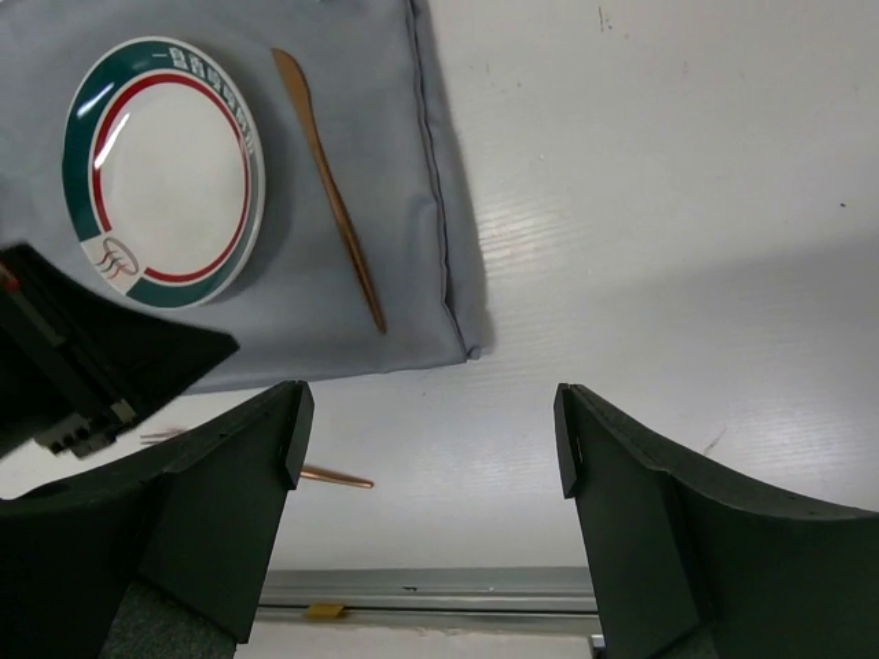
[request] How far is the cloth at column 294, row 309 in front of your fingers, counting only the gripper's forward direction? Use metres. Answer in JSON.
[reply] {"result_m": 0.186}
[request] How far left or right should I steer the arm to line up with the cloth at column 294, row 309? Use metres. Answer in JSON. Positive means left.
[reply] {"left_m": 0.113}
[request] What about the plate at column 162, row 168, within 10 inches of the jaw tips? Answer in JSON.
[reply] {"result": false}
